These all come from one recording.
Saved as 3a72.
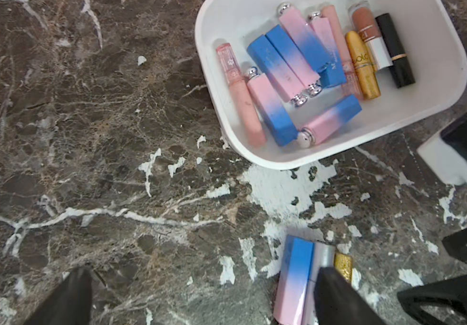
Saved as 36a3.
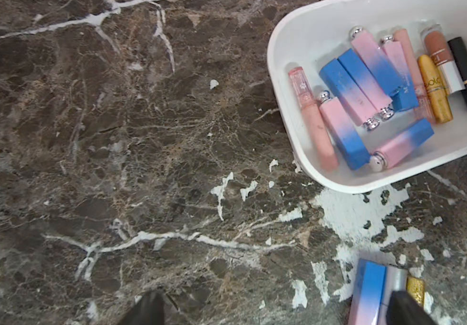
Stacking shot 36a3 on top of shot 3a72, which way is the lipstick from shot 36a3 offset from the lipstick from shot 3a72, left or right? right
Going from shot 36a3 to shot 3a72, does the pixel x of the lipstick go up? no
